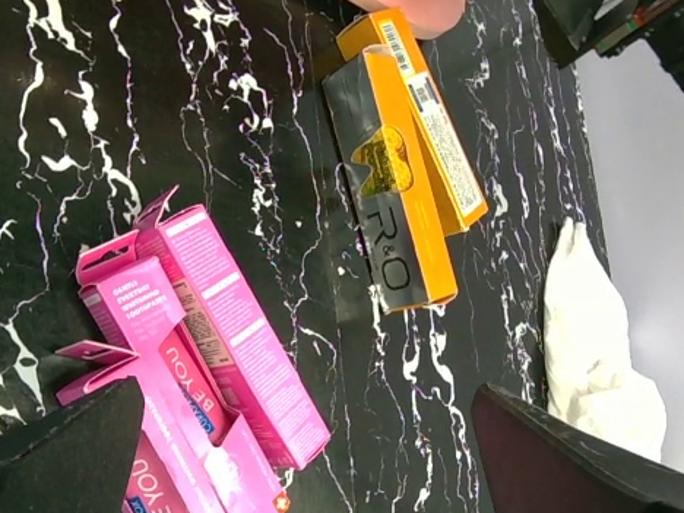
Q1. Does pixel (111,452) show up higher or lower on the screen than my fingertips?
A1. lower

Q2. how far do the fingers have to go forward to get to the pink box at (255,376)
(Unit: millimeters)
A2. 102 mm

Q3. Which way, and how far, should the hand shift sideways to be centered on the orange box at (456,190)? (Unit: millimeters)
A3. right: 115 mm

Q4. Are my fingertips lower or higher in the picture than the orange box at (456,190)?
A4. lower

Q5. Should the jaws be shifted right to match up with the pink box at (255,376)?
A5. no

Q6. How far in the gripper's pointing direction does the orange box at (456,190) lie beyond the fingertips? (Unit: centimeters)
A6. 31.0 cm

